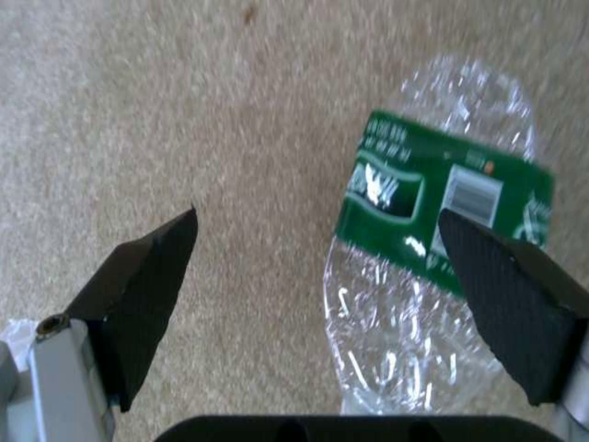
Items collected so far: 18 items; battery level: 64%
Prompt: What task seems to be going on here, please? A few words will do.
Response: Picking up a discarded plastic item

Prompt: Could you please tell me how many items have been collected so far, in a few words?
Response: 18 items

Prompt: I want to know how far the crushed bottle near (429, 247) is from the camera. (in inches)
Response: 5.1

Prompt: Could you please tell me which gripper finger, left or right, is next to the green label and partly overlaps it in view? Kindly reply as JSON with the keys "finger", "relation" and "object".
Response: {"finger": "right", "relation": "next to and partly overlapping", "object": "green label"}

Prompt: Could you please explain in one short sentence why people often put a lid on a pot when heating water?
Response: A lid keeps the heat in, so the water boils sooner.

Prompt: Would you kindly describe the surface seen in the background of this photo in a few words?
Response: A speckled, beige-brown, carpet-like surface

